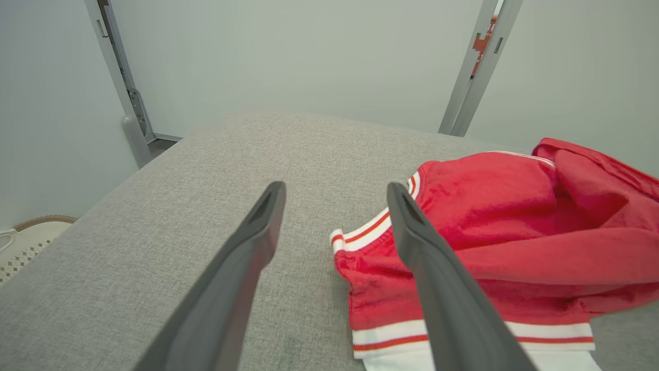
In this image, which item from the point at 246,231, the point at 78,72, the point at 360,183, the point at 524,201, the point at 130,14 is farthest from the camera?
the point at 130,14

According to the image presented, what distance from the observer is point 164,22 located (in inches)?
26.32

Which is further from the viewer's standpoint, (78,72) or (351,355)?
(78,72)

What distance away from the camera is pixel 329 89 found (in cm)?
70.6

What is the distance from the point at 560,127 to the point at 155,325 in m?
0.916

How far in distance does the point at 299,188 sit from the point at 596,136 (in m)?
0.853

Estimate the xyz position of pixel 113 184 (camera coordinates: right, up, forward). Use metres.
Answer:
(-0.549, 0.003, 0.631)

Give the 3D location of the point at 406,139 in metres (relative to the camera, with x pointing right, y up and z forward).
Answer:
(0.118, 0.071, 0.389)

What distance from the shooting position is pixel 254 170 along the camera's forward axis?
11.67 inches

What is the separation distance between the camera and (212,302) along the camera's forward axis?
62mm

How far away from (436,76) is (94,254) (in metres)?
0.723

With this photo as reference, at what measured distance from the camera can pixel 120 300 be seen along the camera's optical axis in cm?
17.6

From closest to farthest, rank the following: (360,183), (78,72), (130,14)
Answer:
(360,183), (78,72), (130,14)

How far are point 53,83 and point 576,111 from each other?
118.1 cm

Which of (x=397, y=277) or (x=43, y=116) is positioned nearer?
(x=397, y=277)

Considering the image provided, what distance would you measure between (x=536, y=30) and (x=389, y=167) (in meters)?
0.563

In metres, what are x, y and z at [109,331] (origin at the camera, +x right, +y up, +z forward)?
(-0.143, -0.095, 0.161)

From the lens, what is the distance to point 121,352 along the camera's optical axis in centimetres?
15.3

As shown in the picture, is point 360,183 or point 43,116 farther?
point 43,116

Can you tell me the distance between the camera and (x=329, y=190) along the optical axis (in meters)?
0.273

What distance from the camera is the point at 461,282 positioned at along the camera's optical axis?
2.52 inches

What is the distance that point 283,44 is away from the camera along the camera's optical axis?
656 millimetres

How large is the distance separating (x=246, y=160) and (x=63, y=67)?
0.491 meters
